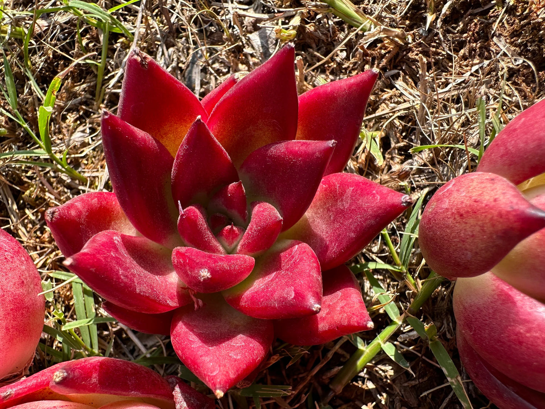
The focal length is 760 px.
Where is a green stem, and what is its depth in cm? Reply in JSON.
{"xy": [380, 339], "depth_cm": 26.8}
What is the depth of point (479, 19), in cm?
30.6
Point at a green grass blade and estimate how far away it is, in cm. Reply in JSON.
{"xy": [91, 314], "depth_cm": 28.0}
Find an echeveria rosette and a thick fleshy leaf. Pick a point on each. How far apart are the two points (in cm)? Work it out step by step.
Echeveria rosette: pixel (228, 214), depth ≈ 25.3 cm
Thick fleshy leaf: pixel (141, 179), depth ≈ 23.7 cm
Gap in the image plane ≈ 2.9 cm
Depth gap = 25.3 - 23.7 = 1.6 cm
Total distance = √(gap in the image plane² + depth gap²) = √(2.9² + 1.6²) = 3.3 cm
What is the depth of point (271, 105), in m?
0.239
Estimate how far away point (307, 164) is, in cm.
22.7
